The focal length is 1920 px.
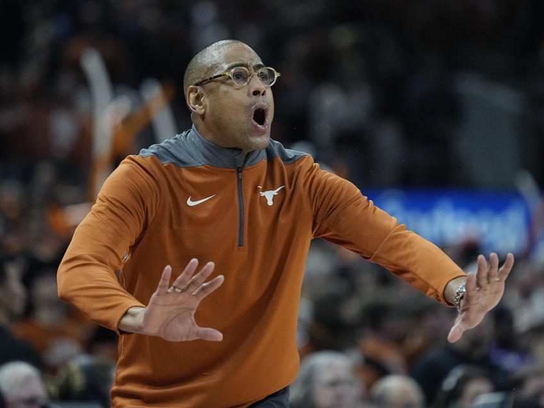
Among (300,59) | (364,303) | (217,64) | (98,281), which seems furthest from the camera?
(300,59)

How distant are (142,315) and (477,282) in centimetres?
142

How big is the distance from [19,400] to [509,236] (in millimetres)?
15756

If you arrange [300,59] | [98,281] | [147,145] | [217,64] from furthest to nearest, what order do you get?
1. [300,59]
2. [147,145]
3. [217,64]
4. [98,281]

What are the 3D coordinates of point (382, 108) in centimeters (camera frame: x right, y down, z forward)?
(153, -132, 2654)

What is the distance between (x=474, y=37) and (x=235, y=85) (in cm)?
2150

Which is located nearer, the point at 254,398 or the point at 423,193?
the point at 254,398

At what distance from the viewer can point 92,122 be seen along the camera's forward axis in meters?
21.9

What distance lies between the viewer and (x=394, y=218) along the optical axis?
725cm

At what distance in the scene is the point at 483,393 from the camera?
11228 millimetres

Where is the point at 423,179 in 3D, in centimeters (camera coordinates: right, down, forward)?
(197, -32, 2505)

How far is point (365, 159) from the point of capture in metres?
25.0

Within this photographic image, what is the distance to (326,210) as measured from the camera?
24.1 feet

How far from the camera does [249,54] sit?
7.19 m

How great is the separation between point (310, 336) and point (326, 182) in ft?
22.9

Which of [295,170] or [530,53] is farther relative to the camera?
[530,53]

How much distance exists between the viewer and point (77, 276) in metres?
6.09

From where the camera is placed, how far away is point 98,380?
1082cm

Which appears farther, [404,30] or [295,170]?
[404,30]

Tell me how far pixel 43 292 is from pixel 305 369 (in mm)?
3512

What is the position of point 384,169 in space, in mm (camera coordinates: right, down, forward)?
(1457, -451, 24915)

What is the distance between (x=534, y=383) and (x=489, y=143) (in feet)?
49.6

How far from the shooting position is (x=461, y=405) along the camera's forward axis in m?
11.2
